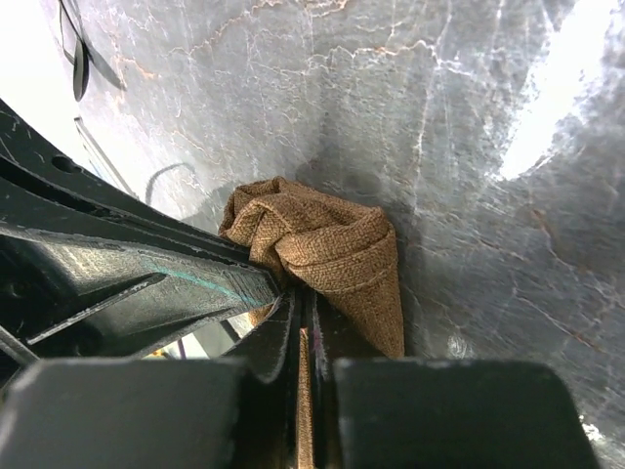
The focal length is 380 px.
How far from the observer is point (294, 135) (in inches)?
5.28

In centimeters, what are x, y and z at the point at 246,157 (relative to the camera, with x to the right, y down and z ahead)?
(-2.9, -3.5, 17.1)

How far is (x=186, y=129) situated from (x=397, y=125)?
15.7cm

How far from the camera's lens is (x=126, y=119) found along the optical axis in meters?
0.324

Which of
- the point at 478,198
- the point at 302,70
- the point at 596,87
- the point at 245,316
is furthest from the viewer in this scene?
the point at 245,316

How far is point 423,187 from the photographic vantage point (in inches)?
3.84

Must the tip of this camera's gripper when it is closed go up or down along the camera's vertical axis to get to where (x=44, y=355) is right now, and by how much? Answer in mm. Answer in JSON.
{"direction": "down", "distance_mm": 19}

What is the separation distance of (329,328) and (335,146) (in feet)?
0.185

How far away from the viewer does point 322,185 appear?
0.132m

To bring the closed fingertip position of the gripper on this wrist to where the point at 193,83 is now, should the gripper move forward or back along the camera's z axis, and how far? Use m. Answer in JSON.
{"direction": "forward", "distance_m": 0.035}

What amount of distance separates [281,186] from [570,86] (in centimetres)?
8.5

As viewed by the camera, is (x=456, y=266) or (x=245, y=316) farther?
(x=245, y=316)

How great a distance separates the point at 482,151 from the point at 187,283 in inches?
3.67

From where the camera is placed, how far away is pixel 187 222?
29.6 centimetres

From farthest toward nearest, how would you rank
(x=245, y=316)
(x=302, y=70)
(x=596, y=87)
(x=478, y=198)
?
(x=245, y=316) > (x=302, y=70) > (x=478, y=198) > (x=596, y=87)

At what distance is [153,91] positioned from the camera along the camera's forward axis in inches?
9.34

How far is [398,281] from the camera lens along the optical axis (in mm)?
120

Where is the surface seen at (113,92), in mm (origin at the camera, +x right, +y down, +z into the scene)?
(-168, -122, 322)

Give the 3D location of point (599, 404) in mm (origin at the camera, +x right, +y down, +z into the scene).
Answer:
(63, 37, 82)

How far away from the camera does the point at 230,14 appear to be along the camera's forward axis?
0.135 m

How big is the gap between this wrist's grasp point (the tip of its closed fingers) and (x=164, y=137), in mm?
169

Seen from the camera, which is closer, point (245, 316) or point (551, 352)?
point (551, 352)

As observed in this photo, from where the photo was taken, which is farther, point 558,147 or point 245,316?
point 245,316

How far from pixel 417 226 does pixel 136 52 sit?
219 millimetres

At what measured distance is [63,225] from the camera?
4.34 inches

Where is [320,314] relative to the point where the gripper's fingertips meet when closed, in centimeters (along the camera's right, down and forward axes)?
(0.5, 0.1, -4.3)

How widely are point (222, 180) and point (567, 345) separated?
0.169m
